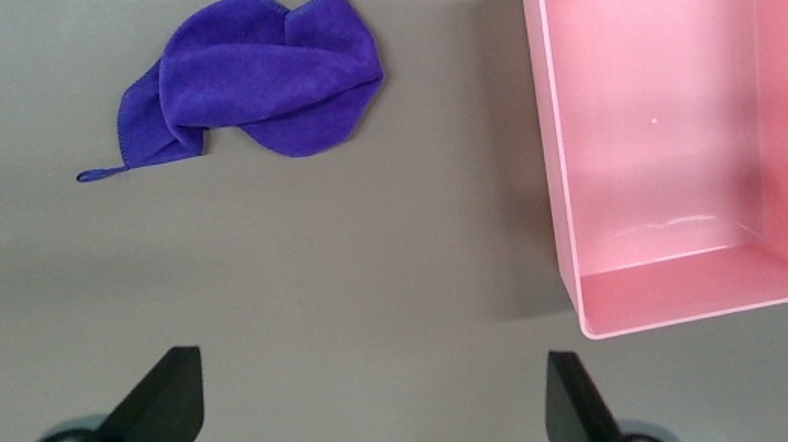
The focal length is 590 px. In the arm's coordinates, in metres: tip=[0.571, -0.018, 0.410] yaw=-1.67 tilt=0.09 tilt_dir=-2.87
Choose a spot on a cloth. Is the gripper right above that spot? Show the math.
Cloth: pixel (291, 77)
Where the gripper would land: (388, 124)
Error right in the image ≈ -0.085 m
Error up in the image ≈ 0.050 m
Image right, in the arm's axes = (cos(yaw), sin(yaw)) = (cos(-1.67), sin(-1.67)) = (-0.099, -0.995)
Image up, in the arm's axes = (-sin(yaw), cos(yaw)) = (0.995, -0.099)
Move = error right · image right + error up · image up = -0.085 · (-0.099, -0.995) + 0.050 · (0.995, -0.099) = (0.058, 0.080) m
Target = tip + move = (0.571, -0.018) + (0.058, 0.080) = (0.629, 0.062) m
Length of the move = √(0.058² + 0.080²) = 0.099 m
Lined up (within 0.02 m)? 0.099 ≥ 0.02, so no
